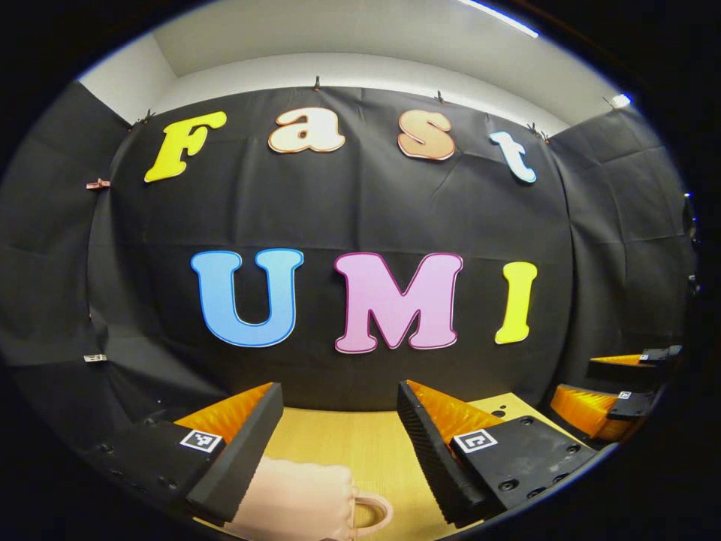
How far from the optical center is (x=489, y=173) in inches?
26.10

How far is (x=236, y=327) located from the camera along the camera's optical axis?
61.5 centimetres

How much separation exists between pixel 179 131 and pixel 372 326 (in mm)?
1058

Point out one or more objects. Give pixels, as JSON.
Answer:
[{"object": "pink case", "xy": [300, 503]}]

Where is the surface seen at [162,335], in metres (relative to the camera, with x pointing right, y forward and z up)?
(-0.694, 0.617, -0.257)

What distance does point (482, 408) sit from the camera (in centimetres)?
66.8

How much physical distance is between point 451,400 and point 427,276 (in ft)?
1.817

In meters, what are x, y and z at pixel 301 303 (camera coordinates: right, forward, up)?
(-0.157, 0.633, -0.101)

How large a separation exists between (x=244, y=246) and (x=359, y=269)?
32.4 cm

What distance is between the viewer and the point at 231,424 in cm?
7.7

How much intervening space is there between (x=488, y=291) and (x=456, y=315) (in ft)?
0.430

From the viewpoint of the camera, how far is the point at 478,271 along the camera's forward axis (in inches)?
25.68

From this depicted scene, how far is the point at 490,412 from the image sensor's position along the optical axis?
0.632 m

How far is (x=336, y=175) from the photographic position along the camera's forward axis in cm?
64.2

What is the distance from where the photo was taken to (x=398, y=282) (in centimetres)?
64.0
